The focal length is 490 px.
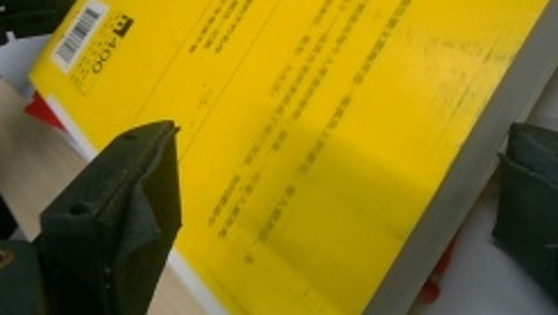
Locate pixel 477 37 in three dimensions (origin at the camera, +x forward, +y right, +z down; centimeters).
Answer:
(11.7, 4.9, -3.0)

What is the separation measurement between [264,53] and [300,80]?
2.1 centimetres

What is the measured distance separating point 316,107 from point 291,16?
1.42 inches

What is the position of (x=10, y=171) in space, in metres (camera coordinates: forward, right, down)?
(0.311, -0.166, 0.008)

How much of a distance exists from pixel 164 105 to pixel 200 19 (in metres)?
0.036

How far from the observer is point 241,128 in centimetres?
15.9

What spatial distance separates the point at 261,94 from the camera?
0.516 ft

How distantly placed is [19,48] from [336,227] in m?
0.320

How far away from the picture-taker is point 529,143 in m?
0.085

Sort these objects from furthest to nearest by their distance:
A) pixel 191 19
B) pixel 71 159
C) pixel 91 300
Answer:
pixel 71 159
pixel 191 19
pixel 91 300

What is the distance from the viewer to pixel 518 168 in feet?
0.282

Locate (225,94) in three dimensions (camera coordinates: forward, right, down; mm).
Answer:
(168, -18, -22)

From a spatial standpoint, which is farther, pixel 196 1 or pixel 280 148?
pixel 196 1

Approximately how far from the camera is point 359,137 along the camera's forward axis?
0.430 ft

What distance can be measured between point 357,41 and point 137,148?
0.257ft

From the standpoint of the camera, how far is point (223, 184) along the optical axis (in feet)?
0.513

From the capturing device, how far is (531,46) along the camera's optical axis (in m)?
0.112

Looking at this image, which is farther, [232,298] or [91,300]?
[232,298]

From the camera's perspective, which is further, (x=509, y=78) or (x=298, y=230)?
(x=298, y=230)

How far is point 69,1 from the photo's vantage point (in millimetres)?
252

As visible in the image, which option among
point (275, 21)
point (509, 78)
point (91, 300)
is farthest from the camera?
point (275, 21)

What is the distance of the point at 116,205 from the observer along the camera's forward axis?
7.2cm

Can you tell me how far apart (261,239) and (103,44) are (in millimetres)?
136
